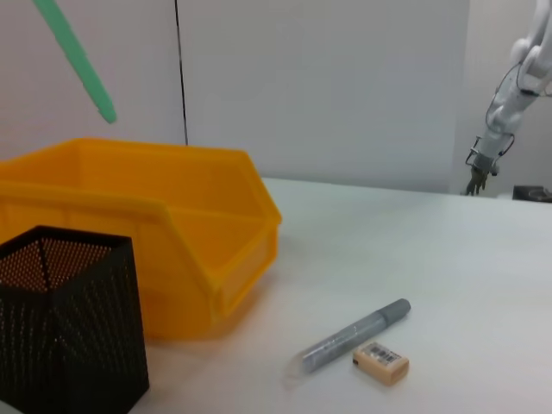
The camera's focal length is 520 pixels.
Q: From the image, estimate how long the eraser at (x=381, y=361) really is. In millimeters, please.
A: It measures roughly 36 millimeters.
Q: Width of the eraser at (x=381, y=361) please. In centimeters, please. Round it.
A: Roughly 2 centimeters.
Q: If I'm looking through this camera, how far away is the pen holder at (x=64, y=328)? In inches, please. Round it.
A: The pen holder at (x=64, y=328) sits about 11 inches away.
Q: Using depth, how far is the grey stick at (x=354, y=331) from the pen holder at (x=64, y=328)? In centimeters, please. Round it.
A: Looks like 21 centimeters.
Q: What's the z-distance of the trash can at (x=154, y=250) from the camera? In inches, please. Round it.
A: About 15 inches from the camera.
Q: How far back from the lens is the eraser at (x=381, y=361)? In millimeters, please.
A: Depth: 364 millimeters.
